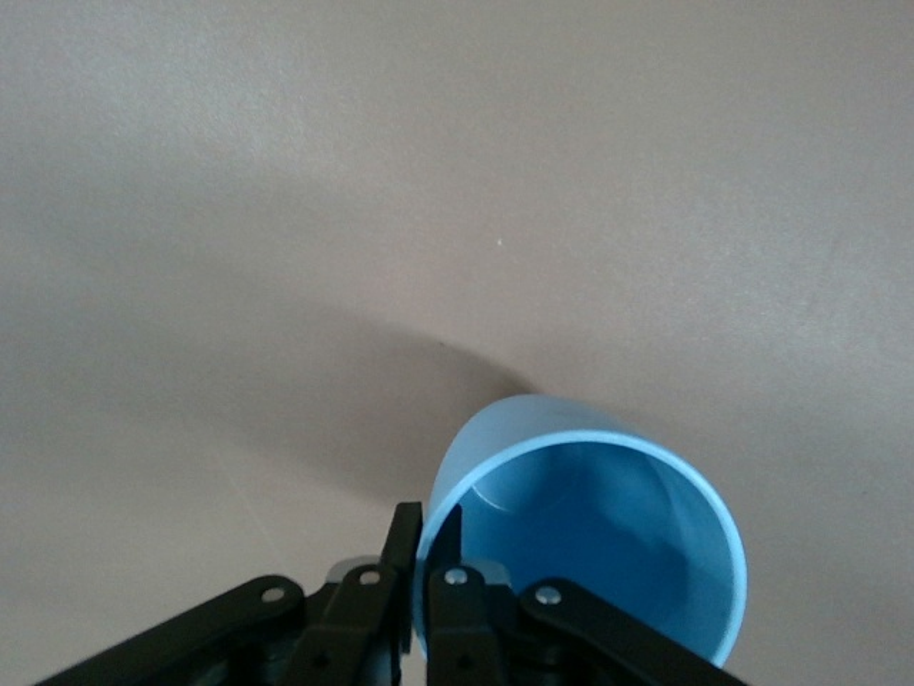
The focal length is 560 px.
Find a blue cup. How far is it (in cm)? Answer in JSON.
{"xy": [584, 550], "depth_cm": 19.8}
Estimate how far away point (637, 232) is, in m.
0.214
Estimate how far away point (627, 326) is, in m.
0.221
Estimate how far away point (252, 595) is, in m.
0.109
